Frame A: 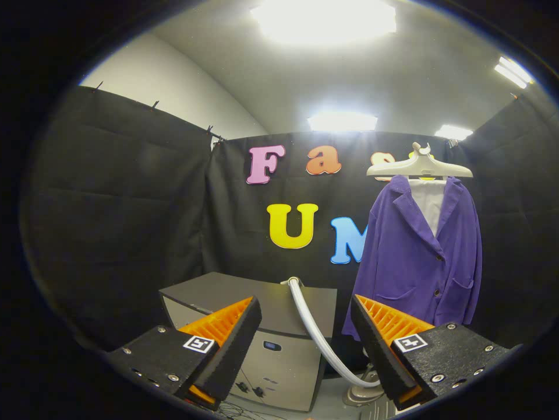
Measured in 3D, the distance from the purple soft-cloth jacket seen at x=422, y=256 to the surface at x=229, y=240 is 0.998 m.
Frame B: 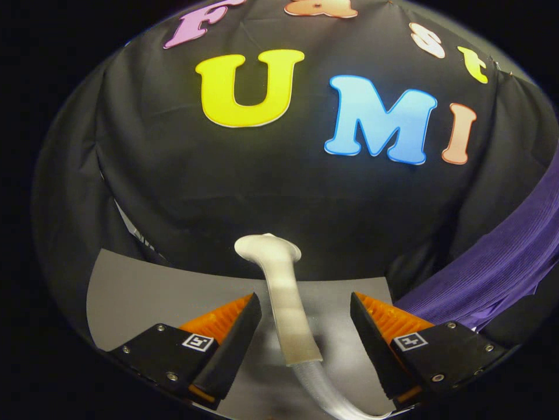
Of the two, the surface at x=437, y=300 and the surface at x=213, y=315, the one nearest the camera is the surface at x=213, y=315.
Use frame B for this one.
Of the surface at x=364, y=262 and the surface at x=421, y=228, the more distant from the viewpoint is the surface at x=364, y=262.
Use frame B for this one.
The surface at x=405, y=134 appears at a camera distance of 0.471 m.
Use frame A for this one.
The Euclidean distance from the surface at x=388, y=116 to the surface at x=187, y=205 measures 3.105 m.
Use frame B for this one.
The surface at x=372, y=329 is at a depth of 0.079 m.
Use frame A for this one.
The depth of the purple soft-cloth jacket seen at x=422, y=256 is 0.409 m.
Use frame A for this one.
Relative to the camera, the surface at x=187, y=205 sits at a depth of 1.067 m.
